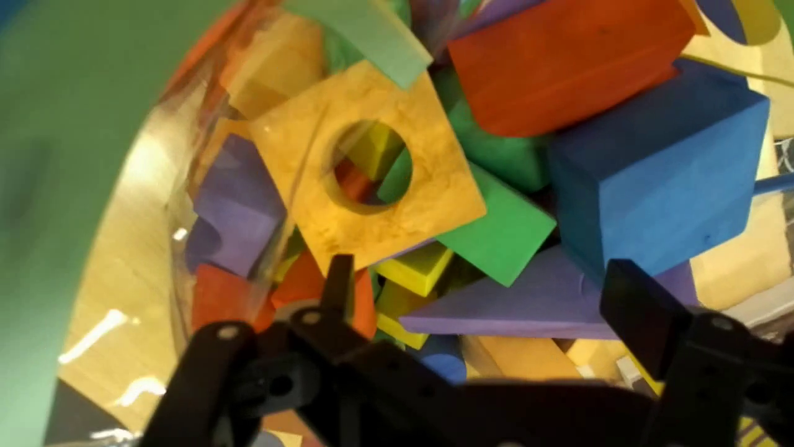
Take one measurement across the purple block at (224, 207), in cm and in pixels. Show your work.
Actual size ≈ 3.7 cm
Edge pixels: (197, 193), (272, 234)
Apparent size = √((272 - 197)² + (234 - 193)²) = 85 px
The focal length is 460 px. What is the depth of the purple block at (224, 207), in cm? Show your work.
Depth = focal length × actual size / apparent size = 460 × 3.7 / 85 = 20.0 cm
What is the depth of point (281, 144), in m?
0.182
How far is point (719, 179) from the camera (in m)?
0.190
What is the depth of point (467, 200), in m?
0.181
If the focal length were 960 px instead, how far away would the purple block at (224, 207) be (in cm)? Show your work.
Depth = focal length × actual size / apparent size = 960 × 3.7 / 85 = 41.8 cm
